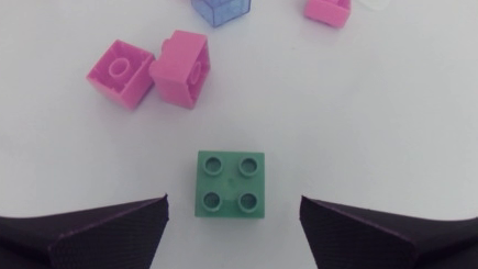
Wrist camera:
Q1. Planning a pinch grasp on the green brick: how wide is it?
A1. roughly 0.031 m

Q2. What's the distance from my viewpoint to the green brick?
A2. Roughly 0.112 m.

